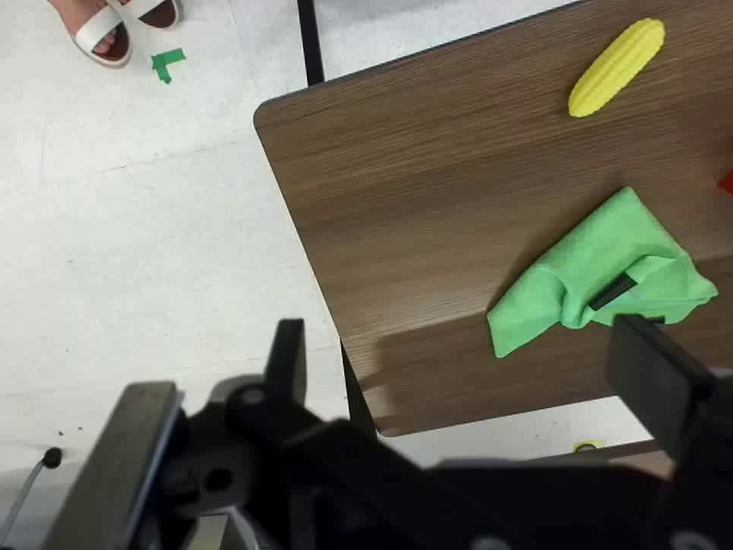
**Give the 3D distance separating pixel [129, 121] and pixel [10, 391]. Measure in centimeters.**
109.1

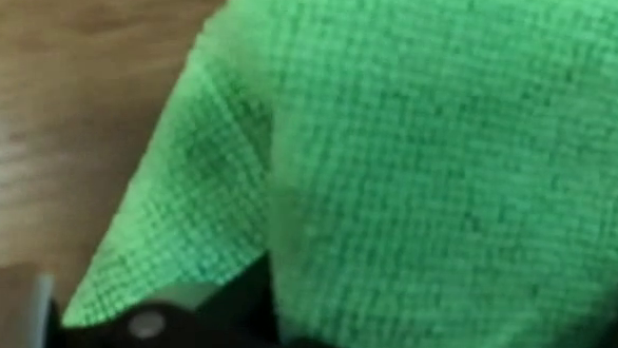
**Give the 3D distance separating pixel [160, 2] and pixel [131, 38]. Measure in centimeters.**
1.1

